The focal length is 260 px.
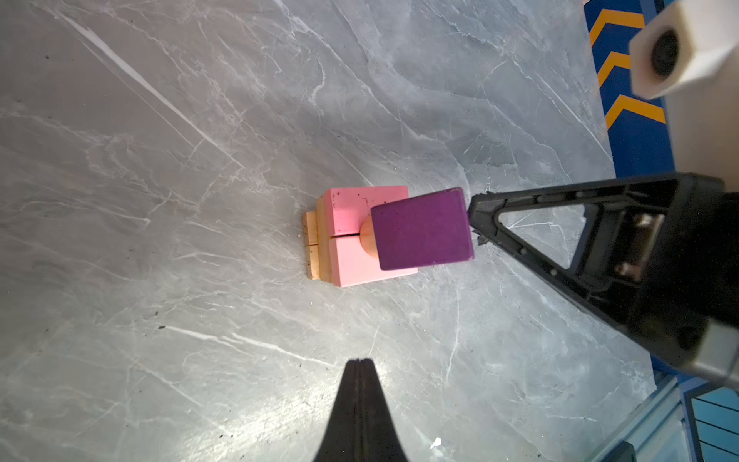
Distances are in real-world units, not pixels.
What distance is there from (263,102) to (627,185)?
0.763 ft

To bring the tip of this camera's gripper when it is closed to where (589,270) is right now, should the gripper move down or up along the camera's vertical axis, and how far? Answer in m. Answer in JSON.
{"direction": "up", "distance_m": 0.030}

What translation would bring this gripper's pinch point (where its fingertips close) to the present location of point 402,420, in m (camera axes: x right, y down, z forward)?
(0.039, 0.114, 0.142)

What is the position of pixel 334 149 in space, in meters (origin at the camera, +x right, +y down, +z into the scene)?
(-0.023, -0.065, 0.234)

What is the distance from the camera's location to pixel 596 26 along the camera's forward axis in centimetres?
52.7

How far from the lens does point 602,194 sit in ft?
0.393

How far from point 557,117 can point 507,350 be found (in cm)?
33.6

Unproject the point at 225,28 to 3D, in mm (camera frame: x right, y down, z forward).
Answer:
(-107, -147, 205)

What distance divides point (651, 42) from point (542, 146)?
0.909ft

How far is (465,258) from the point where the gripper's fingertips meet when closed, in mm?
61

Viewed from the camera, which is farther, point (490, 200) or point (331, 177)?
point (331, 177)

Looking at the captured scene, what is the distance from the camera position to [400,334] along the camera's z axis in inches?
9.60

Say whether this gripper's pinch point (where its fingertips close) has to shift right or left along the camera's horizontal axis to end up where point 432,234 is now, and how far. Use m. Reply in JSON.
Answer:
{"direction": "right", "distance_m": 0.032}

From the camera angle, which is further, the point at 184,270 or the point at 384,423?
the point at 184,270

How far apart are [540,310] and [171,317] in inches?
15.61

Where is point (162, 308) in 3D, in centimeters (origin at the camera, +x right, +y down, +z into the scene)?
(-13.0, 5.0, 17.0)

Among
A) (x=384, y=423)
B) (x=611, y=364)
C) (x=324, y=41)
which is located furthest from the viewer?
(x=611, y=364)

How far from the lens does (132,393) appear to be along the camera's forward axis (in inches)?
6.31

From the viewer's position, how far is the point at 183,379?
0.172 metres

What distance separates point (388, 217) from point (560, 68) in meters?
0.490

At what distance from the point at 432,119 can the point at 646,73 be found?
0.176 metres

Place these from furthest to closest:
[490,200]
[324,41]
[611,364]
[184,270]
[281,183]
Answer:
[611,364] → [324,41] → [281,183] → [184,270] → [490,200]

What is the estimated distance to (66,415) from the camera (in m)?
0.147

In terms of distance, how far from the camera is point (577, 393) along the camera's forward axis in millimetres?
350

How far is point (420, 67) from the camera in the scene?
0.288 meters

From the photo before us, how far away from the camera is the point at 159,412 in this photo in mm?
165

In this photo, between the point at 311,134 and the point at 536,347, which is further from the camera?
the point at 536,347
